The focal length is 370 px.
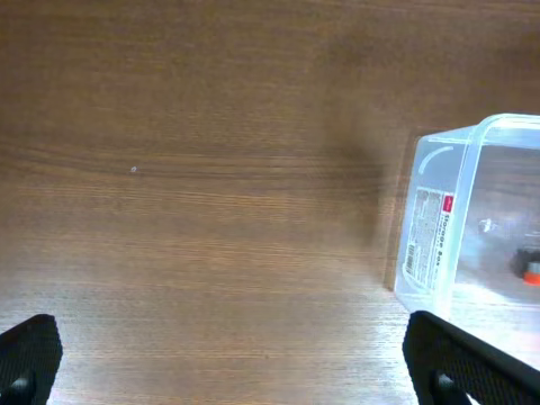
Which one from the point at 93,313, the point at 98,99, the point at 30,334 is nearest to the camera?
the point at 30,334

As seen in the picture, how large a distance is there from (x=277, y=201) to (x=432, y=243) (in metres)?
0.136

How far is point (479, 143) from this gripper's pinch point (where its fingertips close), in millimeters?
237

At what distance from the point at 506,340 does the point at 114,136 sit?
1.472 ft

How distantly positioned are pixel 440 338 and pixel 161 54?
0.317 m

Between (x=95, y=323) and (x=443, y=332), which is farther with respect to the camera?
(x=95, y=323)

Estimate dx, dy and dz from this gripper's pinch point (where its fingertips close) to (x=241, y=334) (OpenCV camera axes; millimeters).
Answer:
(-20, 99, 271)

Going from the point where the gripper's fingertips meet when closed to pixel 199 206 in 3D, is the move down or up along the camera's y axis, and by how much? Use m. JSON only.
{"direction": "up", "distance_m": 0.030}

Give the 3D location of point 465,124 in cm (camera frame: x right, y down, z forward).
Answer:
(18.5, -7.5, 36.5)

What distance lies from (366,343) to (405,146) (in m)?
0.202

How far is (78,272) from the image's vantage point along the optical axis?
33.6cm

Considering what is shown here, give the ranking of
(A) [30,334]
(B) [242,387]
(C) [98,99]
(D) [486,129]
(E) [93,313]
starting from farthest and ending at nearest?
(B) [242,387] > (E) [93,313] > (C) [98,99] > (D) [486,129] > (A) [30,334]

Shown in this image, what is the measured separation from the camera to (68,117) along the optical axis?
316 millimetres

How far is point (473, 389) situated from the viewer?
75mm

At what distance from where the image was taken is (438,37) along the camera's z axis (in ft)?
1.150

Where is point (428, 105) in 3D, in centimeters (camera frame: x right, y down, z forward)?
(14.8, -9.2, 35.8)

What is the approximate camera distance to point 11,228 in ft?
1.057

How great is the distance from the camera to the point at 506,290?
0.396 m

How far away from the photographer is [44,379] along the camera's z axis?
0.271ft

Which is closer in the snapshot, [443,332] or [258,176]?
[443,332]

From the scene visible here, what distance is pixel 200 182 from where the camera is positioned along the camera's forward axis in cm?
34.0

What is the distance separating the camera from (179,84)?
12.83 inches

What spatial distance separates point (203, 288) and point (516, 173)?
32.8 cm

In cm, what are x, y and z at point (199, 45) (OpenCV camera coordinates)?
(-6.4, -14.1, 32.4)

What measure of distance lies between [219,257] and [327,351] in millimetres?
150

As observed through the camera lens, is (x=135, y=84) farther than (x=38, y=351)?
Yes

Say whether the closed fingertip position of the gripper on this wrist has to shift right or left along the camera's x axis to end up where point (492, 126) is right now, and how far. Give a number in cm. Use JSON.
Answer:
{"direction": "right", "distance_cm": 16.3}
